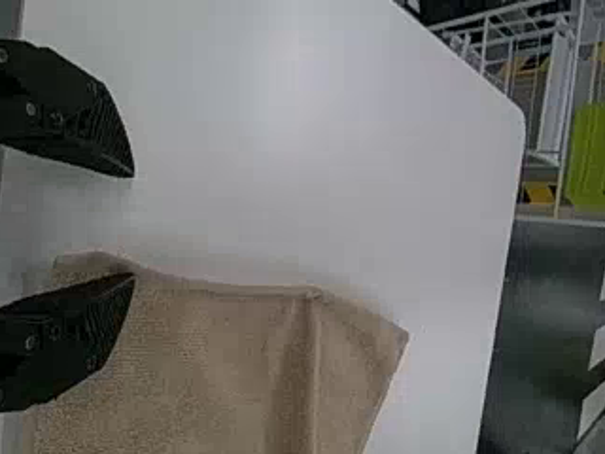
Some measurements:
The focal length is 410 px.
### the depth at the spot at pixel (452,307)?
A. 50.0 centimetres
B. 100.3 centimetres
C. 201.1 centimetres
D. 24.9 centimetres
A

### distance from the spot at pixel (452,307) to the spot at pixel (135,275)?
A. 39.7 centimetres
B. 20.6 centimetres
A

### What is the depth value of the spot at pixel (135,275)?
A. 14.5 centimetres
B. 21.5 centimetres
B

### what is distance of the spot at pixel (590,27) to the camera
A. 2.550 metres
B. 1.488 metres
B

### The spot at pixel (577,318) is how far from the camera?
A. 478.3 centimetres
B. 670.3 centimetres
A

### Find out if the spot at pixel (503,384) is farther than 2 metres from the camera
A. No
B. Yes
B

